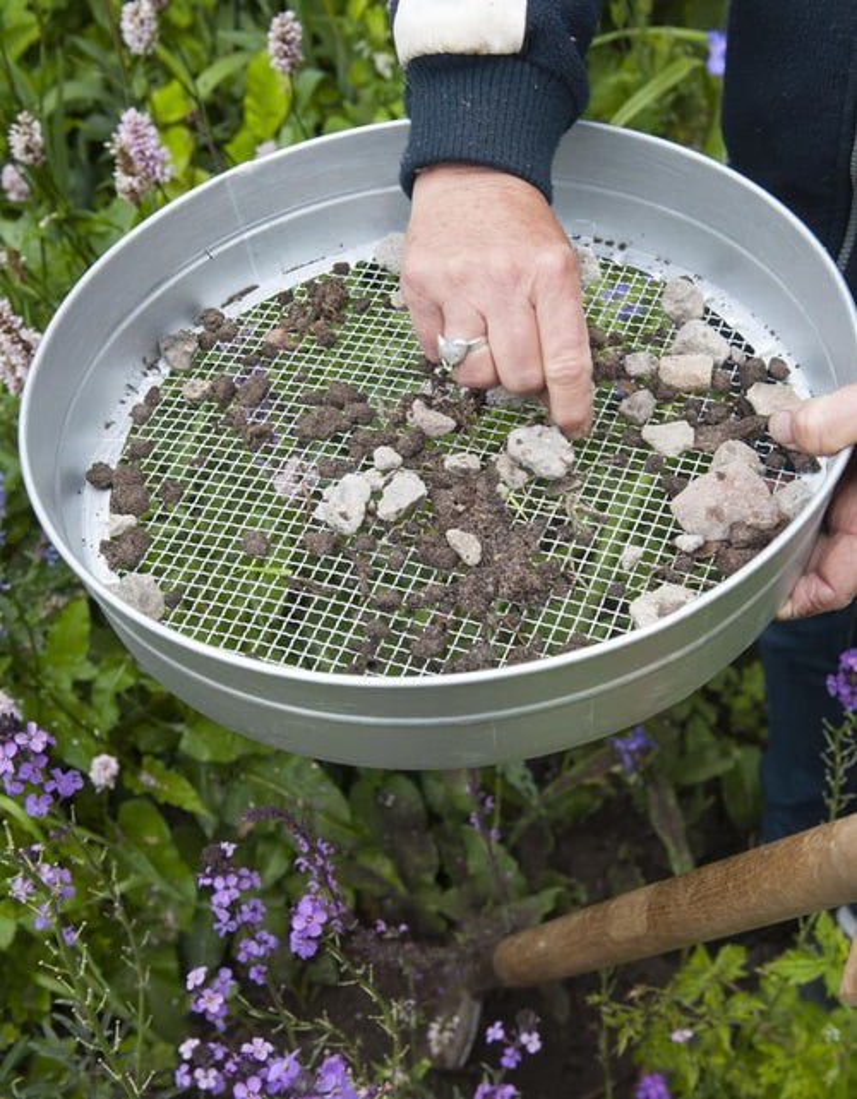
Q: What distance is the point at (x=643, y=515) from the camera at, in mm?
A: Around 920 millimeters.
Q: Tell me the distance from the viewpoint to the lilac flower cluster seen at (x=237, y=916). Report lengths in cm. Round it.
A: 103 centimeters, roughly.
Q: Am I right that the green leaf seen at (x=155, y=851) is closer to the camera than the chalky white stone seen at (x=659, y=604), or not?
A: No
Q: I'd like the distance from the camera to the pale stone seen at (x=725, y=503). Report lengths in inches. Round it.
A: It's 35 inches away.
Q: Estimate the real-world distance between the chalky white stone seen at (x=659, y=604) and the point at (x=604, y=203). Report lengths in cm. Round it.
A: Around 27 centimeters.
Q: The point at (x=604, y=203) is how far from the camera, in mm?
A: That's 1031 millimeters.
